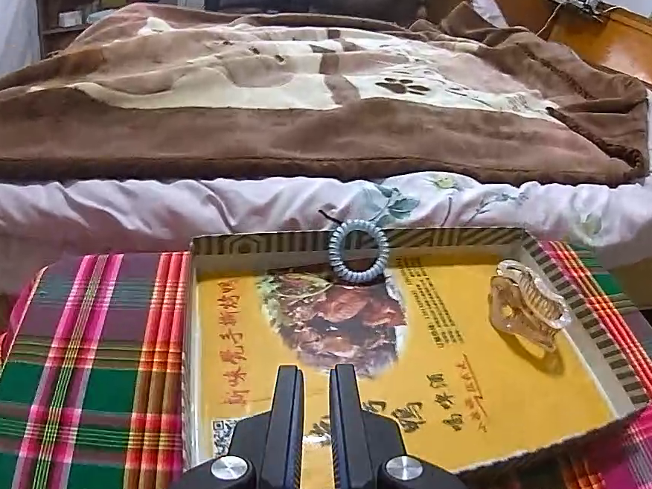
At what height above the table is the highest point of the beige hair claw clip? It reaches 38mm.
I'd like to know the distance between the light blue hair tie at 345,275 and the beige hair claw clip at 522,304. It comes to 151mm.
